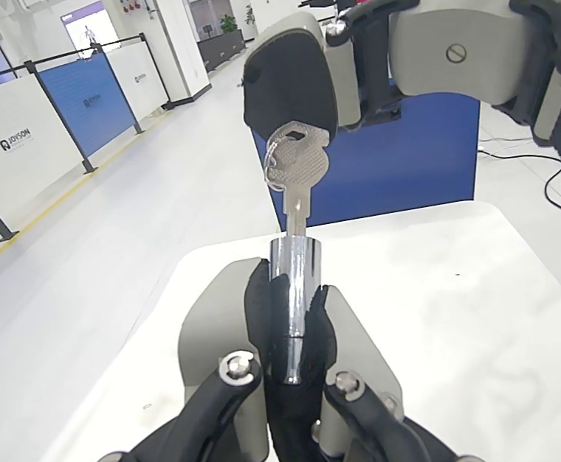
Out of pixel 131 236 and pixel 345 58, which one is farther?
pixel 131 236

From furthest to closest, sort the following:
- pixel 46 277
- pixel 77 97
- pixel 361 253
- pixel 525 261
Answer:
pixel 77 97 > pixel 46 277 > pixel 361 253 > pixel 525 261

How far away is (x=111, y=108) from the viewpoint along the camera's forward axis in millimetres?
4924

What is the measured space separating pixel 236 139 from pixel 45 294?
2.37m

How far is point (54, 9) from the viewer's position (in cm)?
565.4

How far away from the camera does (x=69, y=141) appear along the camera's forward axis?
13.398 feet

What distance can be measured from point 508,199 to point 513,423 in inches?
67.80

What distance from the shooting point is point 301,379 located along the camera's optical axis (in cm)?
10.3

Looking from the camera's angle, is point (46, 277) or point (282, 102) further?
point (46, 277)

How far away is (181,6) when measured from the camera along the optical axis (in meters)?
5.99

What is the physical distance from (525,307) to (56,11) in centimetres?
719.7

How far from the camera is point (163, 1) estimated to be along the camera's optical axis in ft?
18.69

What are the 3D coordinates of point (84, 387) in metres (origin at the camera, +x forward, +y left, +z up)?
(1.319, 0.777, -0.608)

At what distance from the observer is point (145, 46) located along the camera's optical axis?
594.0 cm

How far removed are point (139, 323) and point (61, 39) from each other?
599.6 cm

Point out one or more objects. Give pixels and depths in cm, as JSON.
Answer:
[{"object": "silver key", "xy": [298, 166], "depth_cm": 15.0}, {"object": "lock", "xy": [298, 295], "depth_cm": 12.1}]

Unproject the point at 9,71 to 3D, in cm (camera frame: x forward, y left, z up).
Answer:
(364.0, 262.8, 155.4)

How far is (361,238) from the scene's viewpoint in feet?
2.05
